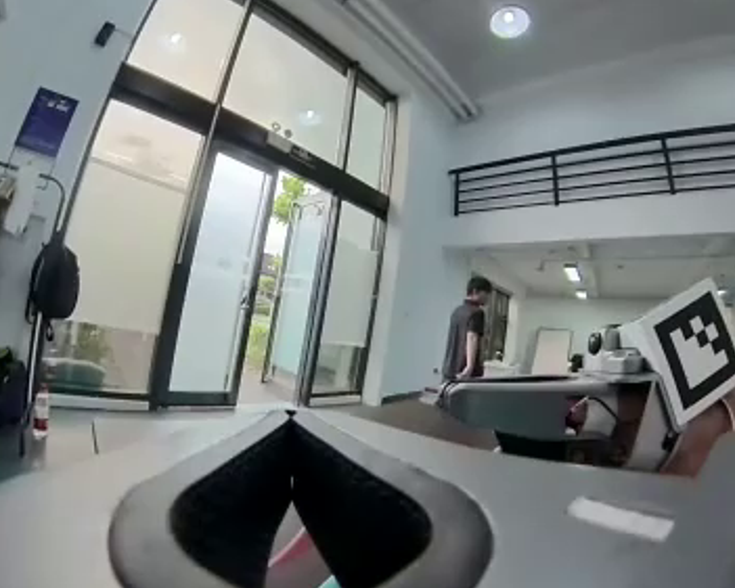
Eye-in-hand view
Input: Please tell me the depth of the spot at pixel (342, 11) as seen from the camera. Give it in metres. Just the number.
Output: 2.900
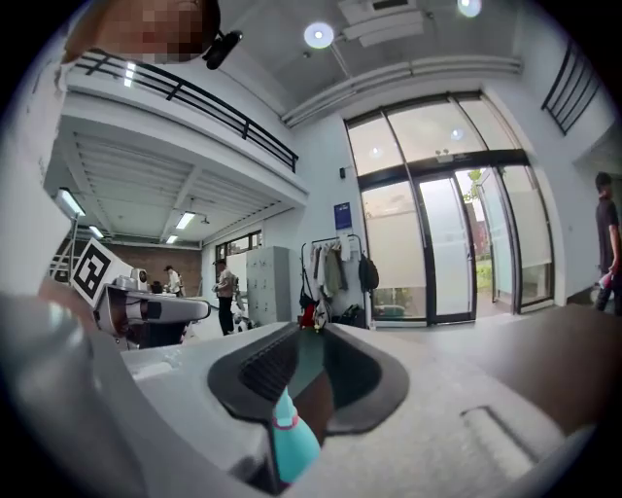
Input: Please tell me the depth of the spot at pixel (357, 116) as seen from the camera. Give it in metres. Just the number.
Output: 2.574
